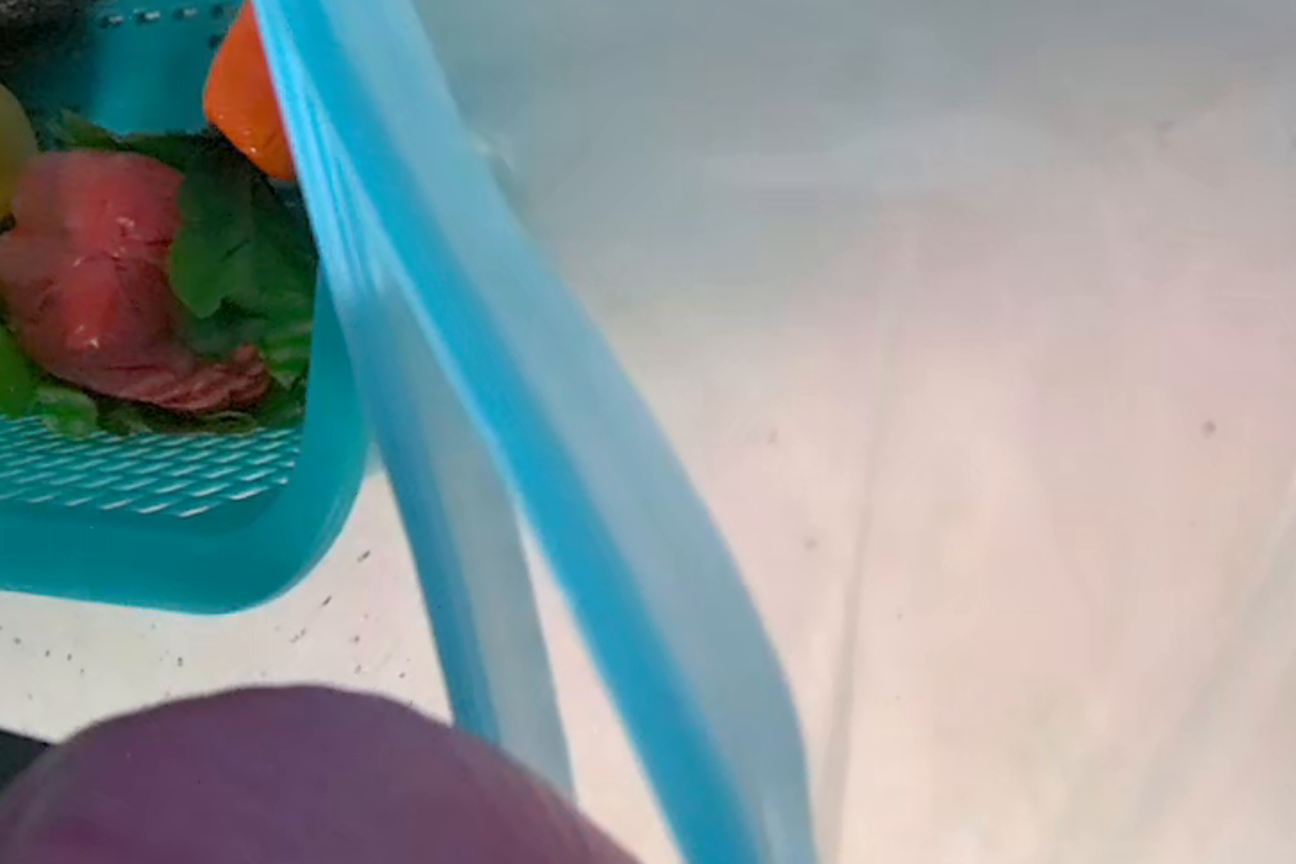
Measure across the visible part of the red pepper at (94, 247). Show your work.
Actual size ≈ 6.6 cm
Edge pixels: (52, 154), (168, 411)
Size in pixels = √((168 - 52)² + (411 - 154)²) = 282 px
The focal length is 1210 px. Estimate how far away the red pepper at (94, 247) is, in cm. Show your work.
Depth = focal length × actual size / size in pixels = 1210 × 6.6 / 282 = 28.3 cm
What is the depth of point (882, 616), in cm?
28.9
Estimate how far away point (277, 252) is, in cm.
30.7
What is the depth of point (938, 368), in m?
0.289
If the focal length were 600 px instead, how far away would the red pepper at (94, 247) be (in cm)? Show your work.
Depth = focal length × actual size / size in pixels = 600 × 6.6 / 282 = 14.0 cm
